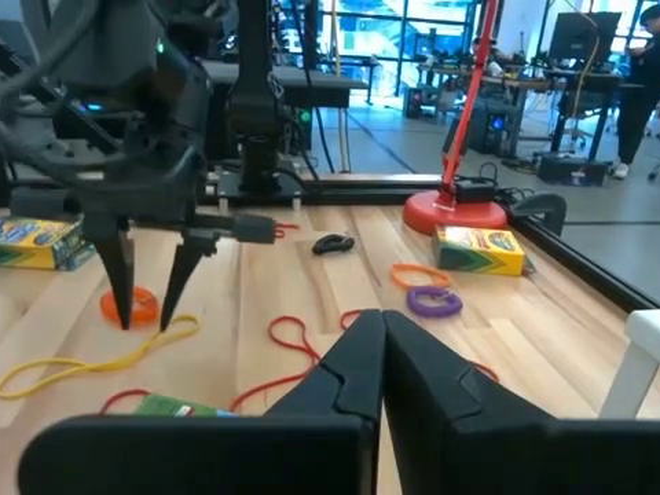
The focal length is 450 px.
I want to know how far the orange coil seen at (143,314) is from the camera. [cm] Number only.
39.5
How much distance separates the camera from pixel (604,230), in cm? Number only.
298.1
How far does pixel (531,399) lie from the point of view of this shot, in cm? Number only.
32.4
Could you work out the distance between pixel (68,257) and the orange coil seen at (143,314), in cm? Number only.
15.7
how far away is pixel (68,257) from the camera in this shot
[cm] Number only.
48.7
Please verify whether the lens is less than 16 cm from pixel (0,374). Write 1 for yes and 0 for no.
0
